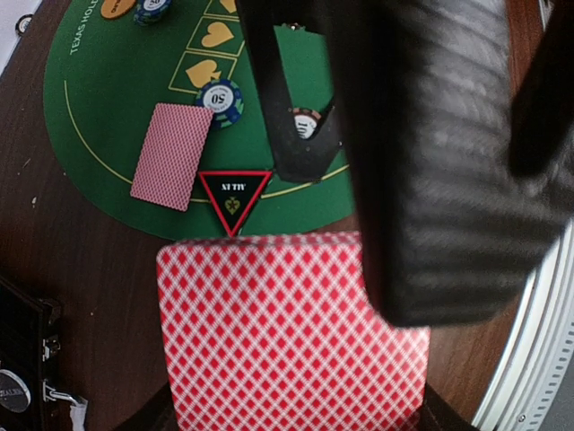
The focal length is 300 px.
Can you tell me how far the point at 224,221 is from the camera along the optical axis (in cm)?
23.2

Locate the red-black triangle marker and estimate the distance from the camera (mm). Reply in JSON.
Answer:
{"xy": [234, 193], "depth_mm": 232}

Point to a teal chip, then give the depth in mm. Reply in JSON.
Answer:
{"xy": [220, 99], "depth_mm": 234}

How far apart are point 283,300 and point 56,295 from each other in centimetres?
31.2

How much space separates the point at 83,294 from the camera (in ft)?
0.797

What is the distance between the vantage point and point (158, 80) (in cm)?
24.5

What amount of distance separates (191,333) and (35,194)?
12.71 inches

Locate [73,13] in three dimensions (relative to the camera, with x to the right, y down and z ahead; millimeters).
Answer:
(-280, -267, 247)

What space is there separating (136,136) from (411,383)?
278 millimetres

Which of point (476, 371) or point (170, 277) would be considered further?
point (476, 371)

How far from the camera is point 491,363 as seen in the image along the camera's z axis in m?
0.243

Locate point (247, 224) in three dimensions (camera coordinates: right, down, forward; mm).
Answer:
(-39, -1, 242)

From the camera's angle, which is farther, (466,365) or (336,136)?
(466,365)

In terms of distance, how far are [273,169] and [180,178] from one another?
3.05 inches

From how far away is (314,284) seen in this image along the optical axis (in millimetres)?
63

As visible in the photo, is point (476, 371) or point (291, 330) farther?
point (476, 371)

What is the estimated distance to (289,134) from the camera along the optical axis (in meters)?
0.097

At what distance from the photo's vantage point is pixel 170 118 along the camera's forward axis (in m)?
0.237

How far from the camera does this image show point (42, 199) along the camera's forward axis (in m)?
0.244
